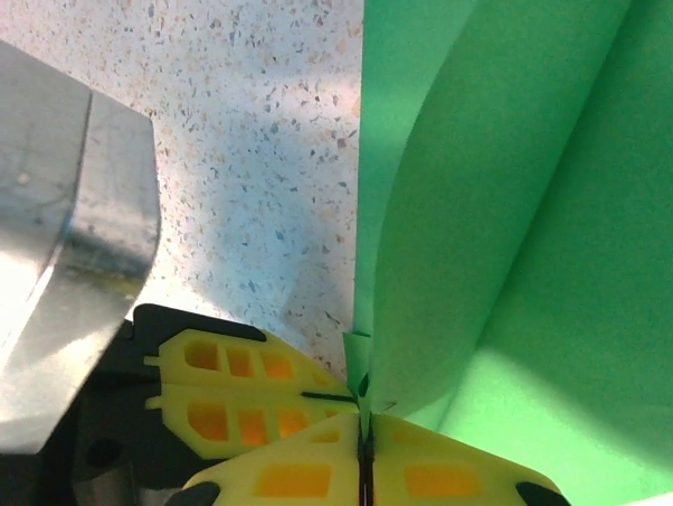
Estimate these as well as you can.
Query: Measure how far the paper seen at (x=525, y=258) is from the gripper's fingertips.
Result: 0.052 metres away.
